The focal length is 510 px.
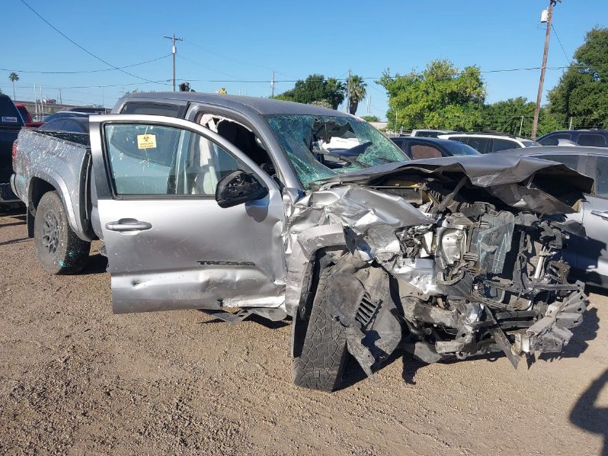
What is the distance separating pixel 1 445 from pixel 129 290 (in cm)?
139

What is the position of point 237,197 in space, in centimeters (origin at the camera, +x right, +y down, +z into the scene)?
(-49, -23, 373)

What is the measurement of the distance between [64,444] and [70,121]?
1012 centimetres

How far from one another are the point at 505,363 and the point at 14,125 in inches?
335

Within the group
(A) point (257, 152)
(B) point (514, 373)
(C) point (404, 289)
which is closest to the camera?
(C) point (404, 289)

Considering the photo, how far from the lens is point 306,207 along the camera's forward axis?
3587 mm

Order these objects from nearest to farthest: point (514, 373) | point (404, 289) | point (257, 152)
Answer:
point (404, 289) < point (514, 373) < point (257, 152)

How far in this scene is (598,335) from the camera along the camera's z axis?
15.9 ft

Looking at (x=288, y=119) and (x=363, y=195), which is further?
(x=288, y=119)

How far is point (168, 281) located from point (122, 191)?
2.69ft

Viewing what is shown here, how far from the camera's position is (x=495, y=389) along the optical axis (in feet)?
12.5

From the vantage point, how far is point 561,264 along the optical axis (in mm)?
3785

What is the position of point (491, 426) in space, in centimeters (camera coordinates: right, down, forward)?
(123, 130, 332)

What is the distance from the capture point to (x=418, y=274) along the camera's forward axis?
3239 millimetres

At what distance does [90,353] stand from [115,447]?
132 cm

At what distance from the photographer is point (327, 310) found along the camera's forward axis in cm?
331

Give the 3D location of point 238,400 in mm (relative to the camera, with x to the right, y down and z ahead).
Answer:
(-453, 1187, 3483)

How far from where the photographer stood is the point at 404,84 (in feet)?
137

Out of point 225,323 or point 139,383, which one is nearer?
point 139,383

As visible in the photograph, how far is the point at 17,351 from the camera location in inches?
158

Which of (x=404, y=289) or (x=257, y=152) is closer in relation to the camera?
(x=404, y=289)

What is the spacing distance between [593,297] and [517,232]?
3.16 m

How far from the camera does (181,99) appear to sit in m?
4.75
